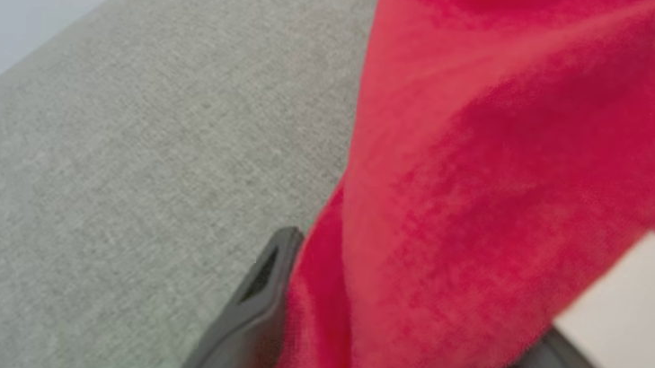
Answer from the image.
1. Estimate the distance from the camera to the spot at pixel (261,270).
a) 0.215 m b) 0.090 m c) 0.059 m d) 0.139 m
b
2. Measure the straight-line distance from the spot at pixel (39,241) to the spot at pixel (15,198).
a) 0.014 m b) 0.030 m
b
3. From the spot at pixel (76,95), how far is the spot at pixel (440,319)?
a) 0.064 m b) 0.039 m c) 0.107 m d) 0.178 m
d
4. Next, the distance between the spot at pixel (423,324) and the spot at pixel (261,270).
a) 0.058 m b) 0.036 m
b
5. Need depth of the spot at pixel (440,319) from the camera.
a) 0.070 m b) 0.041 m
a
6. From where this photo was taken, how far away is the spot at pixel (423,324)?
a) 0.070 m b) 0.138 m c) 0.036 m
a
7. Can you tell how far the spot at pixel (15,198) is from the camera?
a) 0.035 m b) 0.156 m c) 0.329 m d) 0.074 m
b
